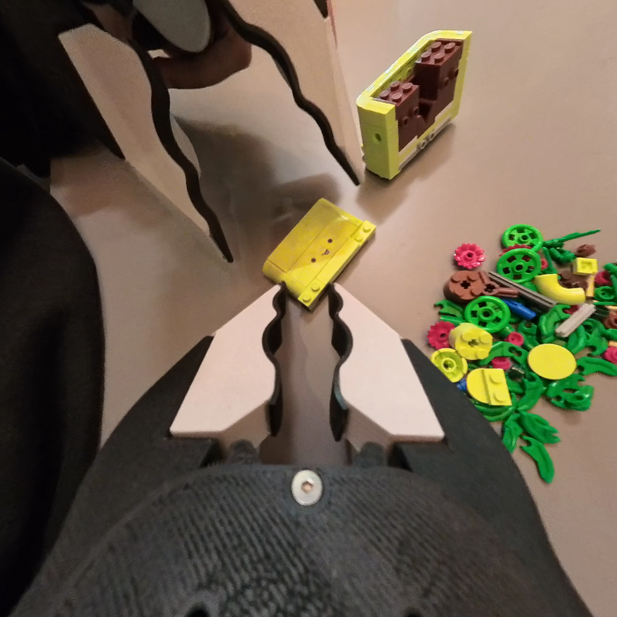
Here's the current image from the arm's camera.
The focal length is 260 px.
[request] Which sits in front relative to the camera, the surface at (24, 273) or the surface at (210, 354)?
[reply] the surface at (210, 354)
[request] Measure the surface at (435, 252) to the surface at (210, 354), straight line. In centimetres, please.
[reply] 13 centimeters
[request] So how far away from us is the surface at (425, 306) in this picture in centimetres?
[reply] 14 centimeters
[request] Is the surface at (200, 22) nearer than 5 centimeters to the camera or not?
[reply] nope
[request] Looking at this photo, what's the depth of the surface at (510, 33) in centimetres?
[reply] 18 centimeters
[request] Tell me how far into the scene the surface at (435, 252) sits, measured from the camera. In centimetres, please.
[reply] 15 centimeters
